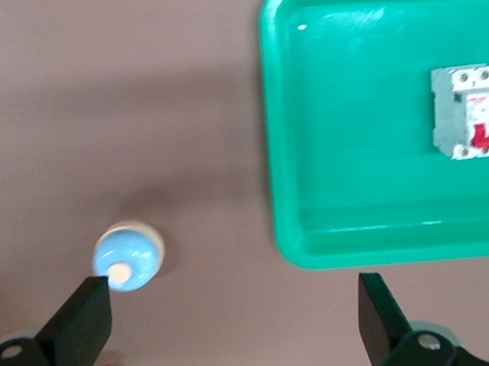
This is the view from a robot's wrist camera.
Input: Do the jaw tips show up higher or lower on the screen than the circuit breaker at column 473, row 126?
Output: lower
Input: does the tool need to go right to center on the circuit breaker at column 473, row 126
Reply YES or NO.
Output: YES
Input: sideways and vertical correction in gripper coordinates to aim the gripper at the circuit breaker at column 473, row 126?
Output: 17.9 cm to the right, 4.1 cm up
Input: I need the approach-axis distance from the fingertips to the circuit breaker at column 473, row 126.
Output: 17.0 cm
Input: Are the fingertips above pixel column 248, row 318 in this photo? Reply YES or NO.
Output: YES
